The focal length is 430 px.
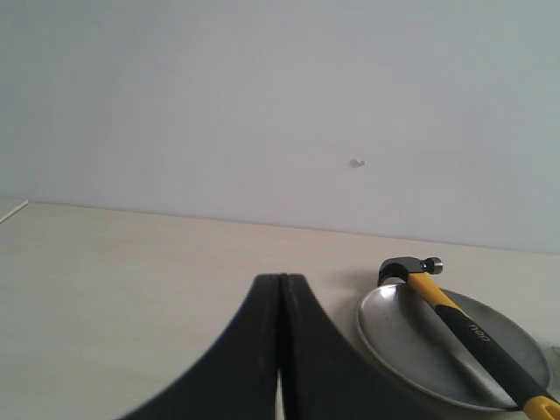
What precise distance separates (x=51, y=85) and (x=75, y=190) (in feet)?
0.531

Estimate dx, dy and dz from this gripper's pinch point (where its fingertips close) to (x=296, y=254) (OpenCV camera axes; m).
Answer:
(0.025, 0.062, 0.514)

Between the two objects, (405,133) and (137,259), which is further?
(405,133)

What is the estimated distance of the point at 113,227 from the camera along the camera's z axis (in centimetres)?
64.6

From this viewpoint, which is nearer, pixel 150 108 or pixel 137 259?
pixel 137 259

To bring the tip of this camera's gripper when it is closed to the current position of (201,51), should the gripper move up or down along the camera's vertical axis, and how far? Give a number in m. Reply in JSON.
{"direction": "up", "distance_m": 0.221}

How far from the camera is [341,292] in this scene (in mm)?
553

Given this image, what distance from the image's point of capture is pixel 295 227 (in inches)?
28.02

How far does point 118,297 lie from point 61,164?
0.893ft

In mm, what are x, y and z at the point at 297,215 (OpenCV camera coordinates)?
(31, 41, 703)

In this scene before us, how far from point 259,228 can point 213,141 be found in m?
0.162

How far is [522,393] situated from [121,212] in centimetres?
58.4

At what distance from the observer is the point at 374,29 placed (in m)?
0.579

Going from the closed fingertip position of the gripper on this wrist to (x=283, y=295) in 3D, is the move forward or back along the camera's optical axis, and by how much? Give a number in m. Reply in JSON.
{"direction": "back", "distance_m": 0.019}

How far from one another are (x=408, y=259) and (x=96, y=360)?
380mm

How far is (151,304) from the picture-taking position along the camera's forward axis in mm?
485

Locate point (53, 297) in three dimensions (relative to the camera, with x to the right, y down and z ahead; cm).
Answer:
(-24.6, 11.8, 47.7)

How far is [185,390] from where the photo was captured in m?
0.065

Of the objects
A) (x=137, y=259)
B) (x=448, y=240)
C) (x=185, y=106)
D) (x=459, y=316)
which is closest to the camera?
(x=459, y=316)

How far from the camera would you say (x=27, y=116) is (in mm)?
621

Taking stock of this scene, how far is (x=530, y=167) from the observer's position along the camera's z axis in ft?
2.209

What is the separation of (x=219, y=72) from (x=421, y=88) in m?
0.287

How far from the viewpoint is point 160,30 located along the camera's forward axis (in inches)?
22.54

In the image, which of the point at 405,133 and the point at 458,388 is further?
the point at 405,133

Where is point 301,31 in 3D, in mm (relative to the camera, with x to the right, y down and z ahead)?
(31, -213, 578)

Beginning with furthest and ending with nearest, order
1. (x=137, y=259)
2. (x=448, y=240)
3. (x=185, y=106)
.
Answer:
(x=448, y=240) → (x=185, y=106) → (x=137, y=259)

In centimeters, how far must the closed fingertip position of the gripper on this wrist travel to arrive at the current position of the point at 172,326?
37.0
